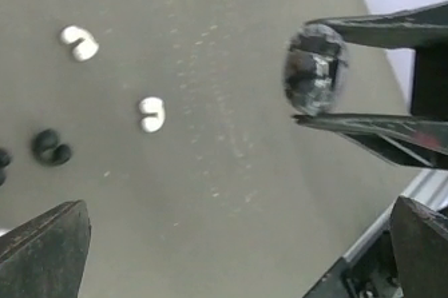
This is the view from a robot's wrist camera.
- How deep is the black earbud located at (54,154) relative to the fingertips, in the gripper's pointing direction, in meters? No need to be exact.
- Close to 0.15 m.
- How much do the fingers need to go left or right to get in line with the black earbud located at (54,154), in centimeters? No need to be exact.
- Looks like 13 cm left.
